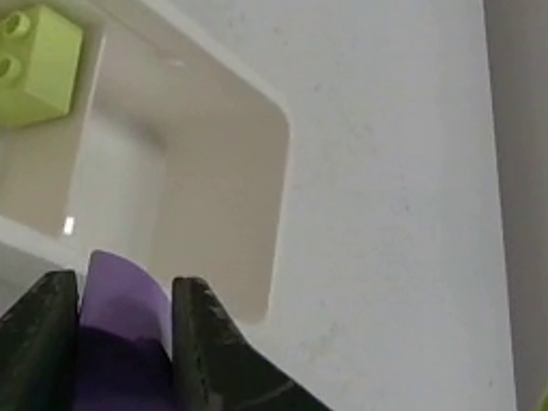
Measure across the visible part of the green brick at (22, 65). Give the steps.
True size ≈ 4.0 cm
Endpoints: (12, 125), (33, 7)
Apparent size = √((33 − 12)² + (125 − 7)²) = 120 px
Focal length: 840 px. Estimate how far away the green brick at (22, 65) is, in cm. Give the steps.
Distance from the camera = focal length × true size ÷ apparent size = 840 × 4.0 ÷ 120 = 28.0 cm
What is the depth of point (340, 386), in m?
0.464
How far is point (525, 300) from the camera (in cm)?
69.9
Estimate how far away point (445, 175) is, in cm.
60.3
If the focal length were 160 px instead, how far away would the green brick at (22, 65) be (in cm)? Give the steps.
Distance from the camera = focal length × true size ÷ apparent size = 160 × 4.0 ÷ 120 = 5.3 cm
